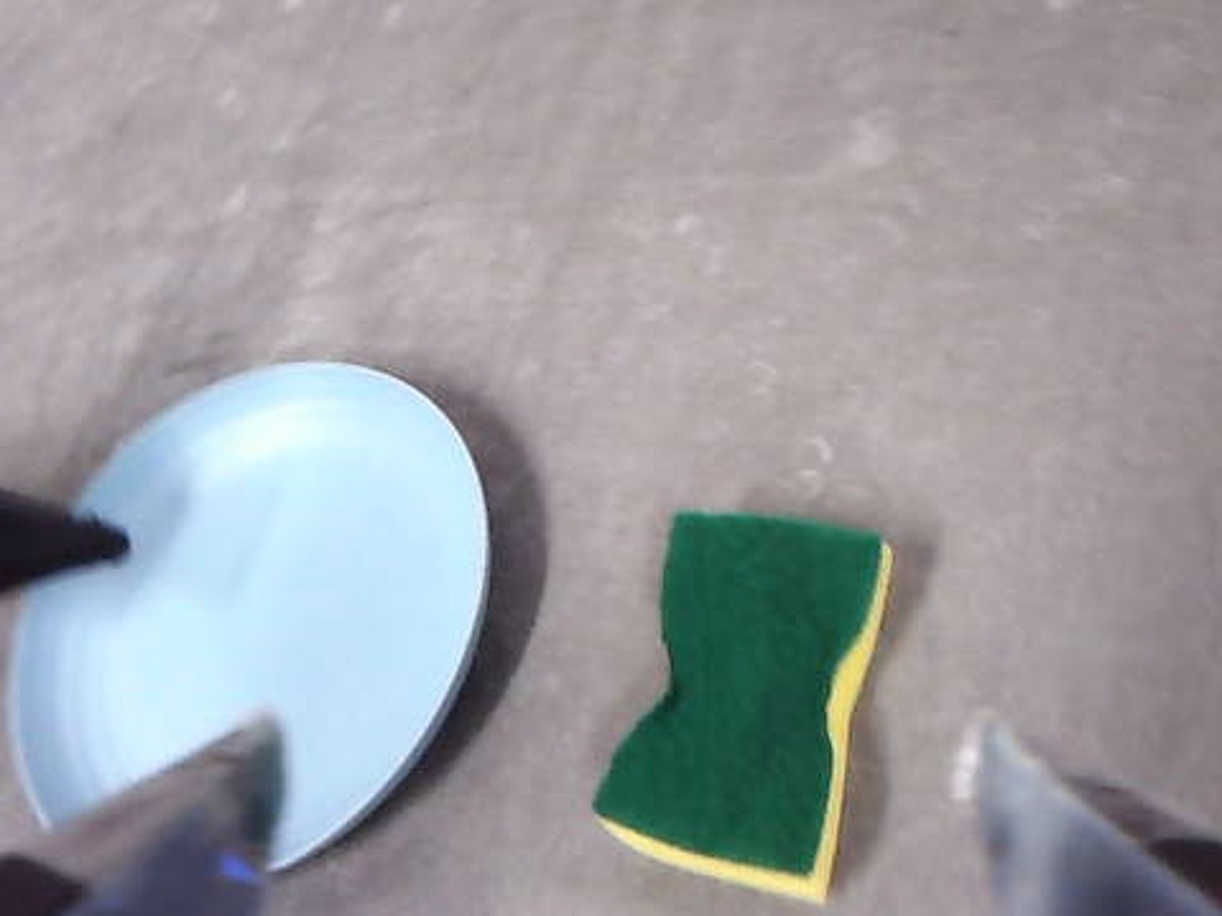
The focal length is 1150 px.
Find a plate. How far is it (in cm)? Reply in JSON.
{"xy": [284, 590], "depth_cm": 44.1}
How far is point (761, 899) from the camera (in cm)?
33.1
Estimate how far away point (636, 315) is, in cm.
44.0
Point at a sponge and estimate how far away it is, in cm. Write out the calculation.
Location: (746, 695)
Endpoints: (707, 873), (779, 516)
Apparent size = √((779 - 707)² + (873 - 516)²) = 364 px
True size ≈ 10.4 cm
Depth = focal length × true size / apparent size = 1150 × 10.4 / 364 = 32.9 cm
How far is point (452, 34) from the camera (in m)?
0.560
